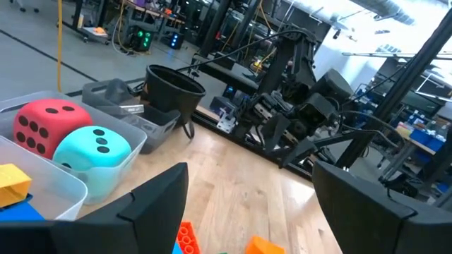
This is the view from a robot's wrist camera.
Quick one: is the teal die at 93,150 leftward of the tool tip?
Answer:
Yes
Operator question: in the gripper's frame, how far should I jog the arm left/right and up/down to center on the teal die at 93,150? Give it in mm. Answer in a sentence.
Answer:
To line the gripper up with the teal die at 93,150 in its own frame, it should move 201 mm left and 83 mm down.
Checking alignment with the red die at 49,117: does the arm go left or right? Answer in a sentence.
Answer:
To grasp the red die at 49,117, the jaws have to slide left.
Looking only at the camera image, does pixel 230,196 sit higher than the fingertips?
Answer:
No.
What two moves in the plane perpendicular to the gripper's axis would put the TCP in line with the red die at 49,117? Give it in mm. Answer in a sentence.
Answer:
To center the red die at 49,117 on the tool axis, the gripper moves 279 mm left and 44 mm down.
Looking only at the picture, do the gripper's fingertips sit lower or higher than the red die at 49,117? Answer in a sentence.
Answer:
In the picture, the gripper's fingertips appear lower than the red die at 49,117.
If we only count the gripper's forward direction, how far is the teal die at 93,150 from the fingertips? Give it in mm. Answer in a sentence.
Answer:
The gripper's remaining advance to be level with the teal die at 93,150 is 195 mm.
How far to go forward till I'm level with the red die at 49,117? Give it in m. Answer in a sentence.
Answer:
Along the tool axis, the red die at 49,117 sits beyond the tool tip by 0.228 m.
